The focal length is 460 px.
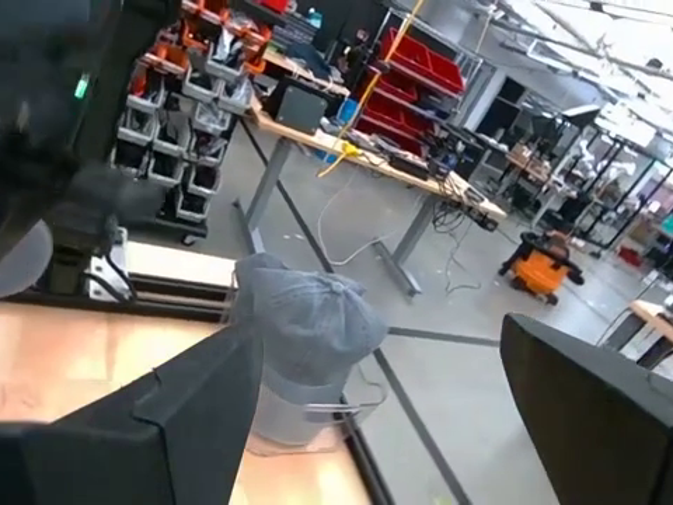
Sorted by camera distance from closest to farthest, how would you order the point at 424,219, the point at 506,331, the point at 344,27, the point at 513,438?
the point at 506,331 → the point at 513,438 → the point at 424,219 → the point at 344,27

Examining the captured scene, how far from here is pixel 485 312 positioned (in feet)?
11.50

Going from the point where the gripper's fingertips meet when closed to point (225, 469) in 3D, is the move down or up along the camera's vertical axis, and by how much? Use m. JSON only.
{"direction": "down", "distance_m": 0.020}

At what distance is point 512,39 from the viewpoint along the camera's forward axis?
5449mm

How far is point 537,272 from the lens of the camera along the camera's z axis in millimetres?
4229

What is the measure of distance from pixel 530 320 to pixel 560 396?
0.02 metres

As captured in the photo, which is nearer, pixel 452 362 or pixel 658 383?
pixel 658 383

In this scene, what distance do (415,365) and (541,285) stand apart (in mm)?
2300

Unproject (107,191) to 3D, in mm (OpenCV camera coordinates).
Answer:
(-136, -36, 266)

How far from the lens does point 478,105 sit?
5.61 meters

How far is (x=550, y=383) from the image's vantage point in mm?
84

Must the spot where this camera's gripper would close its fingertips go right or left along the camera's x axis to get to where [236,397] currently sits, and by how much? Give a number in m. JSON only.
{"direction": "left", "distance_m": 0.029}

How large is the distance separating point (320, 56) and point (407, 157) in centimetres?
254.4

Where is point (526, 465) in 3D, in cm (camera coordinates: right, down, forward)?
(93.0, 104.0, 218.9)

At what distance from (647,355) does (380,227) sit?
6.989ft

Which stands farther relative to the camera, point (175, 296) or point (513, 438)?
point (513, 438)

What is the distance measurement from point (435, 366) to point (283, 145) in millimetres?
1538

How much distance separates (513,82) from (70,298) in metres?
5.93

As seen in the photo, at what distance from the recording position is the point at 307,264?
110.95 inches

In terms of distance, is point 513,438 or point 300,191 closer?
point 513,438

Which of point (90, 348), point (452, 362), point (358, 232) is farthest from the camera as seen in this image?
point (358, 232)

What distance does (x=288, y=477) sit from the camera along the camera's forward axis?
53.5 centimetres

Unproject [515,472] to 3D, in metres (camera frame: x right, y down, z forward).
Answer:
(0.844, 1.036, 2.112)

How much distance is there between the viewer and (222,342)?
8.7cm

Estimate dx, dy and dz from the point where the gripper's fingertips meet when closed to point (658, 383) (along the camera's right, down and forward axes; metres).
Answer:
(0.040, 0.001, -0.040)

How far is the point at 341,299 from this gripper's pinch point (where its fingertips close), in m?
0.48

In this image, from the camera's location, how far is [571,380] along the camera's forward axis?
77 mm
